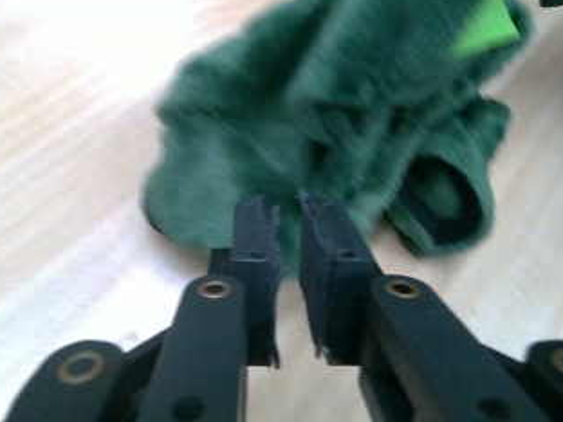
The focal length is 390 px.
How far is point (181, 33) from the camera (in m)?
0.228
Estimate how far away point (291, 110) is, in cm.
14.7
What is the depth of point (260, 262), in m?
0.073
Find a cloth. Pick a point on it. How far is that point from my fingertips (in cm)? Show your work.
Where the fingertips would meet: at (277, 231), depth: about 11.4 cm
Cloth: at (329, 107), depth: about 14.1 cm
Forward = object depth - fingertip depth = 14.1 - 11.4 = 2.7 cm
Right of the fingertips: about 2.1 cm
Down from the fingertips: about -4.3 cm
Total distance = sqrt(forward^2 + right^2 + down^2) = sqrt(2.7^2 + 2.1^2 + (-4.3)^2) = 5.5 cm
